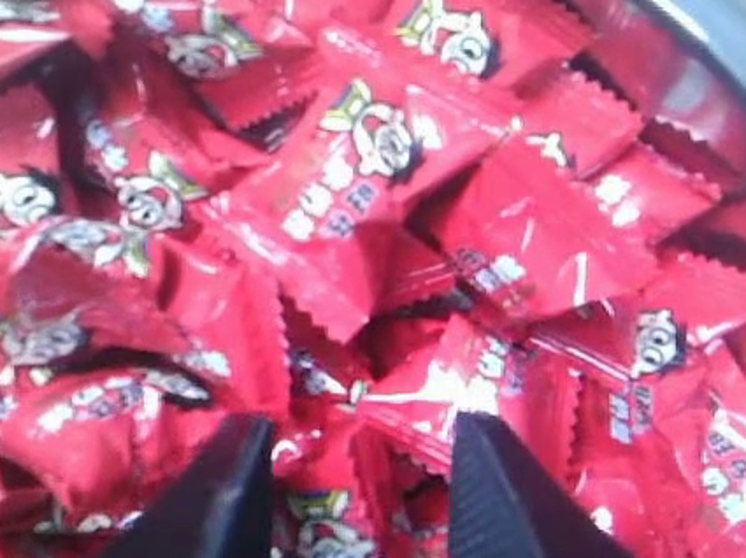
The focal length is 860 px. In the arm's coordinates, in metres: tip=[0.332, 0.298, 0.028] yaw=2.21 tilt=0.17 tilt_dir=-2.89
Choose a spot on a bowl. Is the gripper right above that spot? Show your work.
Bowl: at (674, 48)
Spot straight below the gripper: (361, 447)
Gap right in the image ~ 0.045 m
Gap up in the image ~ 0.059 m
Image right, in the arm's axes = (cos(yaw), sin(yaw)) = (cos(2.21), sin(2.21)) = (-0.597, 0.803)
Image up, in the arm's axes = (-sin(yaw), cos(yaw)) = (-0.803, -0.597)
Move = gap right * image right + gap up * image up = 0.045 * (-0.597, 0.803) + 0.059 * (-0.803, -0.597) = (-0.074, 0.001) m
Goal = tip + move = (0.332, 0.298) + (-0.074, 0.001) = (0.258, 0.299) m
Length of the move = sqrt((-0.074)**2 + 0.001**2) = 0.074 m
Lined up (within 0.02 m)? 0.074 >= 0.02, so no
